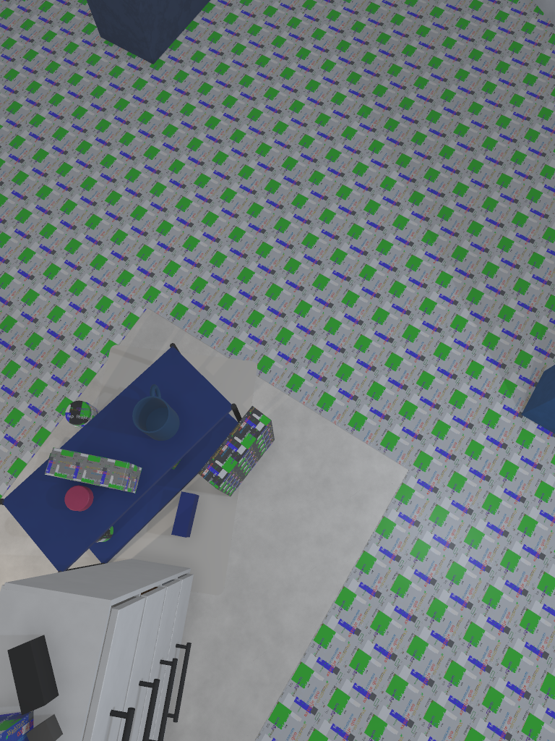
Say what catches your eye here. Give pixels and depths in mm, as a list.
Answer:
- block [32,674]: 690 mm
- box [93,469]: 1059 mm

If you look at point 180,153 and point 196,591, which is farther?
point 180,153

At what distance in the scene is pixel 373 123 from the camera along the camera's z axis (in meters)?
2.73

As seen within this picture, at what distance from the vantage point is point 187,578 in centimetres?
127.5

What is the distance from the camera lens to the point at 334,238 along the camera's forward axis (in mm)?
2538

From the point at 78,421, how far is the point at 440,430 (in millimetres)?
1520

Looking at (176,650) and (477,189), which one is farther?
(477,189)

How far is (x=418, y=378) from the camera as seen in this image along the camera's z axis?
2.33 m

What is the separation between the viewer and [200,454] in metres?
1.44

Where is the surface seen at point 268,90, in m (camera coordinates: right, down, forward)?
(-0.048, -1.491, 2.802)

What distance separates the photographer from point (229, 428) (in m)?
1.46

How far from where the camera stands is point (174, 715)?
1.20m

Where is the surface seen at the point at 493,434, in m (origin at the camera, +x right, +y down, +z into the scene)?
(0.927, 0.274, 2.248)

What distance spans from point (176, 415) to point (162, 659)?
51.6 centimetres

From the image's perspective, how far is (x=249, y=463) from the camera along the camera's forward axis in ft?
4.37

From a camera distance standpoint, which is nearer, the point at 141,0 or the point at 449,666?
the point at 449,666

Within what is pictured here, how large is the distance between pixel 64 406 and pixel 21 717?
1.77m

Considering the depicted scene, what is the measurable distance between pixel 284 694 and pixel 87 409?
1381 millimetres
